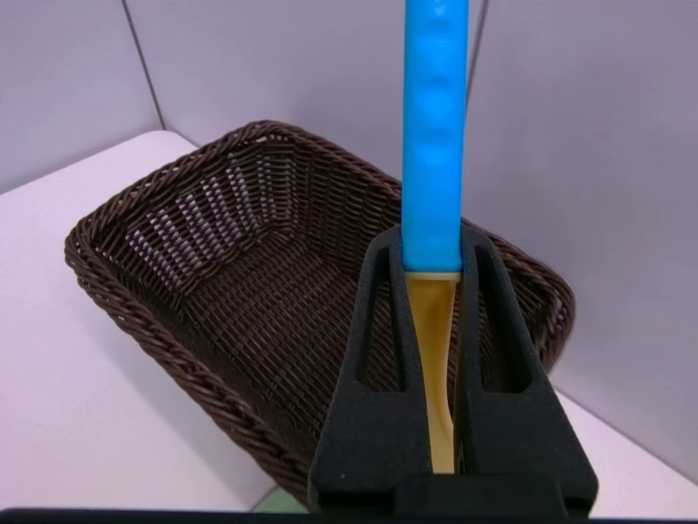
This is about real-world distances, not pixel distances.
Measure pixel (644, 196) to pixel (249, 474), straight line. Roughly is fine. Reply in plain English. Estimated: 29cm.
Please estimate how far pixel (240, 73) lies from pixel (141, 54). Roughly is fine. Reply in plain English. Looks like 18cm.
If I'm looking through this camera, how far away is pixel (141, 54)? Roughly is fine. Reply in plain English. The camera is 53cm from pixel (141, 54).
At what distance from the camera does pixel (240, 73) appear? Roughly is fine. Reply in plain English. Looks like 43cm.
